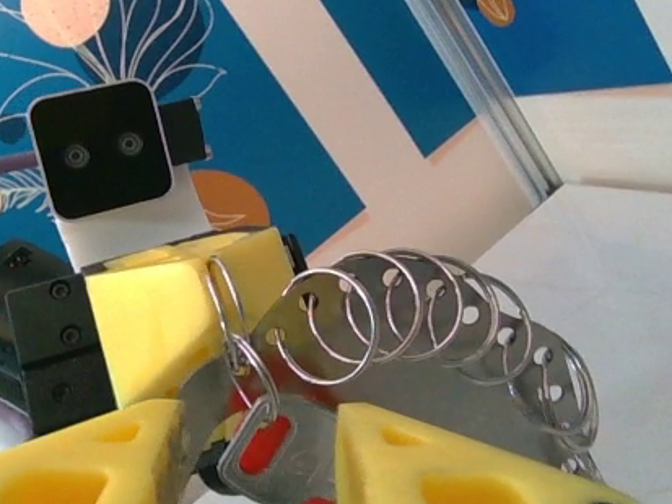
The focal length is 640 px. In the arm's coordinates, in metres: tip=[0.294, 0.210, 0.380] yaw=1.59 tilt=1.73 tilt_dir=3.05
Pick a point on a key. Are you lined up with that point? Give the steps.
Key: at (308, 449)
Spot straight below the gripper: below the image
Error right in the image ≈ -0.007 m
Error up in the image ≈ 0.030 m
Image right, in the arm's axes = (cos(yaw), sin(yaw)) = (cos(1.59), sin(1.59)) = (-0.019, 1.000)
Image up, in the arm's axes = (-sin(yaw), cos(yaw)) = (-1.000, -0.019)
Move = error right · image right + error up · image up = -0.007 · (-0.019, 1.000) + 0.030 · (-1.000, -0.019) = (-0.030, -0.008) m
Goal = tip + move = (0.294, 0.210) + (-0.030, -0.008) = (0.264, 0.202) m
Distance to move = √((-0.030)² + (-0.008)²) = 0.031 m
Lined up (within 0.02 m)? 0.031 ≥ 0.02, so no
